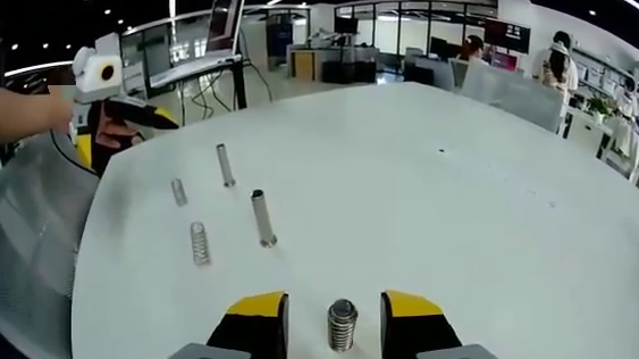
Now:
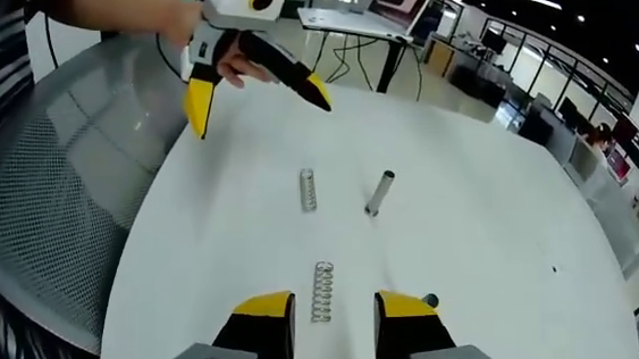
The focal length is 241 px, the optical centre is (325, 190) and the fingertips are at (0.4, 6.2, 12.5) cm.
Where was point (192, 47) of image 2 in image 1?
[73, 121]
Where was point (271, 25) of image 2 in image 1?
[120, 89]
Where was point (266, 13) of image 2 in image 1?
[113, 80]
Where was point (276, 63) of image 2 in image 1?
[133, 114]
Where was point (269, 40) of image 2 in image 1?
[122, 99]
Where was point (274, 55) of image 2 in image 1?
[129, 108]
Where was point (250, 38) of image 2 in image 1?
[110, 103]
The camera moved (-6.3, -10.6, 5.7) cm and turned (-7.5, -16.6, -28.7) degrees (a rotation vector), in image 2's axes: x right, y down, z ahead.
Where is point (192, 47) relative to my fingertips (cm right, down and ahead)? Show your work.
Match in image 1: (73, 121)
Lens distortion: too large to triangulate
Estimated depth ≈ 16.4 cm
Right of the camera ≈ -11.9 cm
Down from the camera ≈ -12.9 cm
Offset = (right, down, depth) − fingertips = (-11.9, -12.9, 16.4) − (0.4, 6.2, 12.5) = (-12.3, -19.1, 3.9) cm
Would the fingertips close on that exact spot? no
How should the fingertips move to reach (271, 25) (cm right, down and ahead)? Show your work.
Match in image 1: (120, 89)
Lens distortion: too large to triangulate
Estimated depth ≈ 21.6 cm
Right of the camera ≈ -5.9 cm
Down from the camera ≈ -18.2 cm
Offset = (right, down, depth) − fingertips = (-5.9, -18.2, 21.6) − (0.4, 6.2, 12.5) = (-6.3, -24.4, 9.1) cm
Would the fingertips close on that exact spot? no
